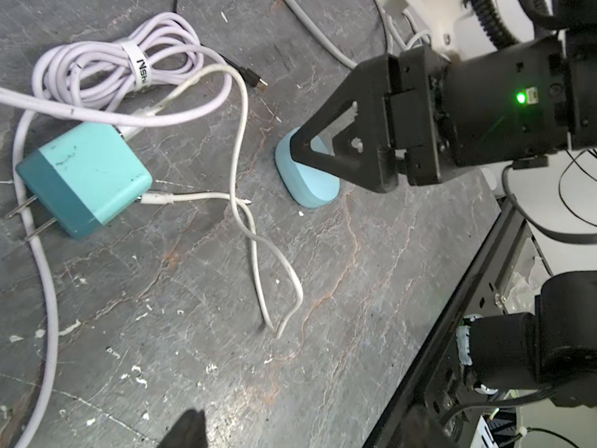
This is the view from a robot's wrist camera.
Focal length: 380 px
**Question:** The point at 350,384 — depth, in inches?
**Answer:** ~11 inches

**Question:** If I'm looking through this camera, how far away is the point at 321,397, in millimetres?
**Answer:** ~266 millimetres

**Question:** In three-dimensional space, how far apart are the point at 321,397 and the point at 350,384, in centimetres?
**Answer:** ~3 centimetres

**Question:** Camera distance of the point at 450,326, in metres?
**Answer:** ~0.38 metres

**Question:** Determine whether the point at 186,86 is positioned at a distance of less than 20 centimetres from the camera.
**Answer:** no

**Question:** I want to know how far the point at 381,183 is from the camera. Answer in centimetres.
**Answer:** ~22 centimetres

